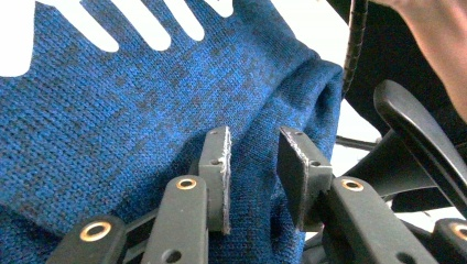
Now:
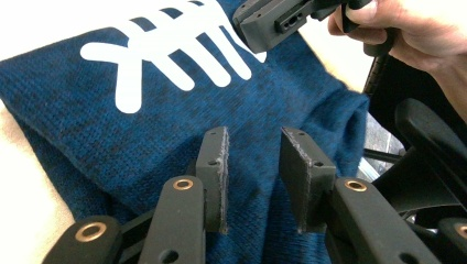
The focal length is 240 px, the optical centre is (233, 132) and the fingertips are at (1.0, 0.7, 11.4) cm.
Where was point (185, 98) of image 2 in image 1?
[105, 62]
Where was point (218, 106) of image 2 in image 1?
[155, 75]
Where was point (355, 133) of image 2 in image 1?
[328, 107]
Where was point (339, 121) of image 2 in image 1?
[310, 96]
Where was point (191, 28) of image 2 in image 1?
out of view
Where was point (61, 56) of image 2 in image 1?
out of view
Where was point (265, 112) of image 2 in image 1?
[218, 87]
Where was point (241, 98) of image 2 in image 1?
[186, 67]
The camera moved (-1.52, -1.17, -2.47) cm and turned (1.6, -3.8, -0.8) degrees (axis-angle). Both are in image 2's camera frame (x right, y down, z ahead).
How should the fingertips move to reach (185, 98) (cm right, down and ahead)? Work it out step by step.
In image 1: (105, 62)
Lens distortion: small
With the camera's turn undone = (105, 62) rotated by (-1.6, 3.8, 0.8) degrees = (127, 70)
Shift in x = 127 - 185 = -58 px
Pixels from centre = 127 - 233 = -106 px
Depth = (focal length × move right - pixels from centre × move ahead) / shift = (240 × (-1.52) - (-106) × (-2.47)) / (-58) = (-364.8 - 261.82) / (-58) = -626.62 / (-58) = 10.8 cm
Right of the camera = (x - centre x) × depth / focal length = (185 - 233) × 10.8 / 240 = -2.2 cm
Down from the camera = (y - centre y) × depth / focal length = (98 - 132) × 10.8 / 240 = -1.5 cm
Offset = (right, down, depth) - fingertips = (-2.2, -1.5, 10.8) - (1.0, 0.7, 11.4) = (-3.2, -2.2, -0.6) cm
Between the fingers? no
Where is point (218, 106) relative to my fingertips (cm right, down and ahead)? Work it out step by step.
In image 1: (155, 75)
Lens distortion: small
With the camera's turn undone = (155, 75) rotated by (-1.6, 3.8, 0.8) degrees = (173, 82)
Shift in x = 173 - 218 = -45 px
Pixels from centre = 173 - 233 = -60 px
Depth = (focal length × move right - pixels from centre × move ahead) / shift = (240 × (-1.52) - (-60) × (-2.47)) / (-45) = (-364.8 - 148.2) / (-45) = -513 / (-45) = 11.4 cm
Right of the camera = (x - centre x) × depth / focal length = (218 - 233) × 11.4 / 240 = -0.7 cm
Down from the camera = (y - centre y) × depth / focal length = (106 - 132) × 11.4 / 240 = -1.2 cm
Offset = (right, down, depth) - fingertips = (-0.7, -1.2, 11.4) - (1.0, 0.7, 11.4) = (-1.7, -1.9, 0.0) cm
Between the fingers? no
